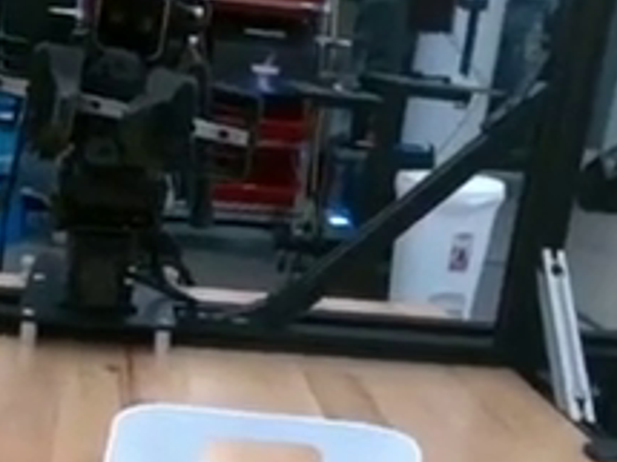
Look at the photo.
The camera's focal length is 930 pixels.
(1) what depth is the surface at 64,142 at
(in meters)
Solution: 0.560 meters.
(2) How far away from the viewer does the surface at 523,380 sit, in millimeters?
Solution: 820 millimeters.
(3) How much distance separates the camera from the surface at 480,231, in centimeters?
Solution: 422.1 centimeters.
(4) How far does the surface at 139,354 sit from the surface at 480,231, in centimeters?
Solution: 359.4 centimeters.
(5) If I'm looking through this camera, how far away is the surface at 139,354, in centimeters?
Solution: 73.8 centimeters.
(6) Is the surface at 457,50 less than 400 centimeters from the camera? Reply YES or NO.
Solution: NO.
